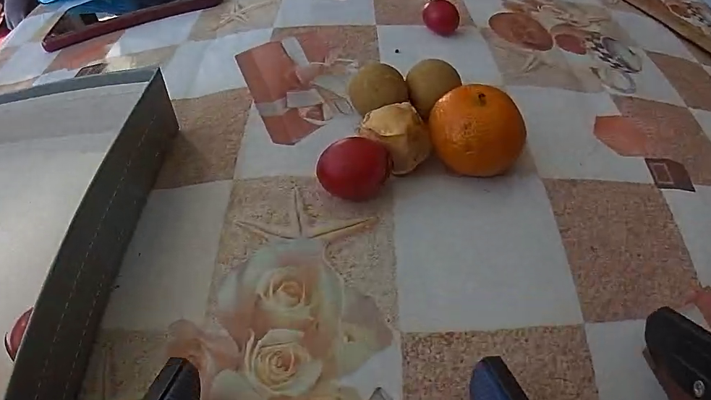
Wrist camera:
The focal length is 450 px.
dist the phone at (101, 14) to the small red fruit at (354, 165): 29 centimeters.
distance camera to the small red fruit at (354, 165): 15 centimeters.
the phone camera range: 29 centimeters.
